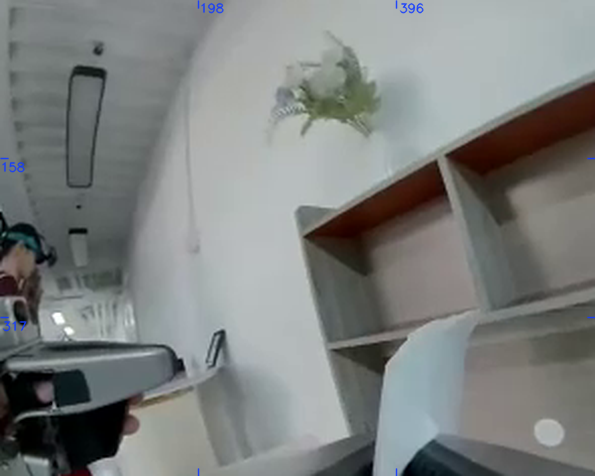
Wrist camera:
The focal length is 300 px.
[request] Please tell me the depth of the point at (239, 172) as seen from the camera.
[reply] 1.188 m.
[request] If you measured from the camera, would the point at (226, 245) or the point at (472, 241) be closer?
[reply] The point at (472, 241).
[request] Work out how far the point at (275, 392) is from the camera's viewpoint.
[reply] 0.984 m.
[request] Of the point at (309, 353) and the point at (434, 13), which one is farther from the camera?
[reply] The point at (309, 353).
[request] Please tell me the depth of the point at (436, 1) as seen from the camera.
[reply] 0.514 m.
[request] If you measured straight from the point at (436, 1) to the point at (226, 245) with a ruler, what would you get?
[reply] 1.056 m.
